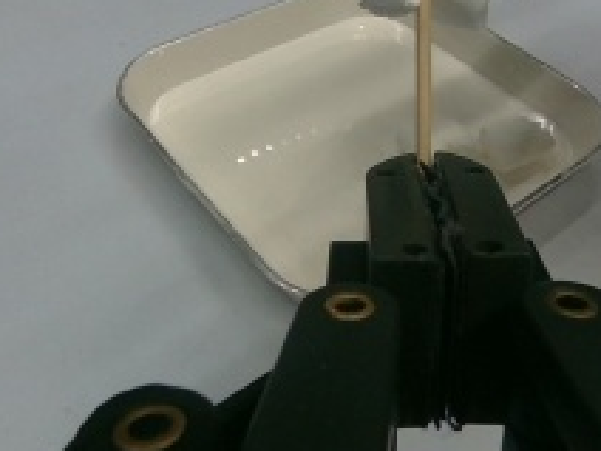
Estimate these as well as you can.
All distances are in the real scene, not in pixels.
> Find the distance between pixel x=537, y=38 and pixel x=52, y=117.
about 22.6cm
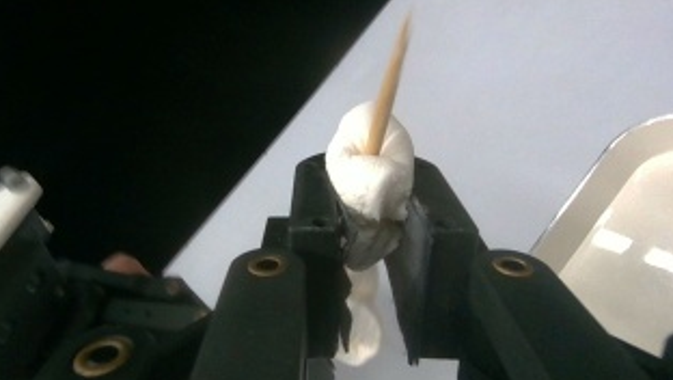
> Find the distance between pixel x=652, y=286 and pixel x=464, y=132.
about 15.4cm
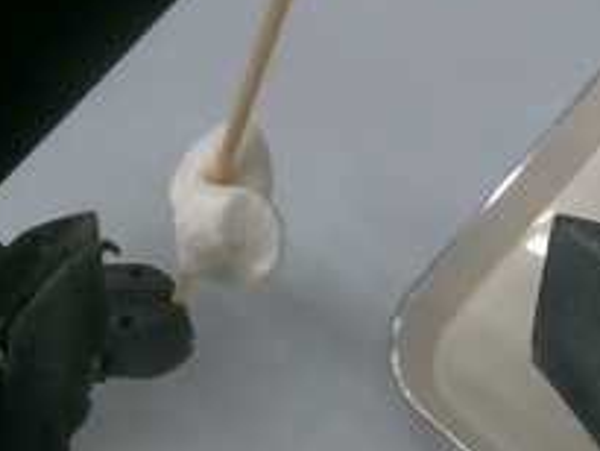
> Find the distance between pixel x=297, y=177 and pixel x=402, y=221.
about 6.3cm
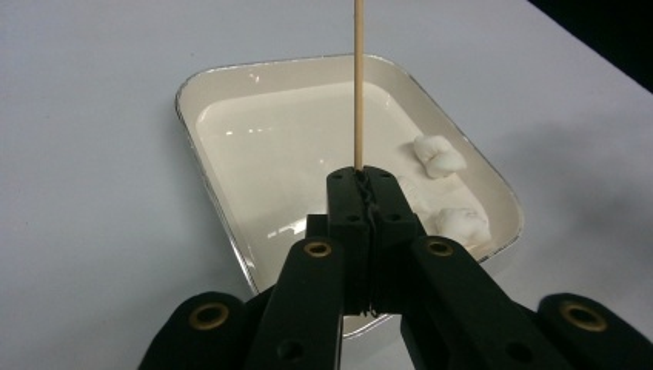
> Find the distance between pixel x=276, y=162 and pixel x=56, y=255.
about 10.0cm
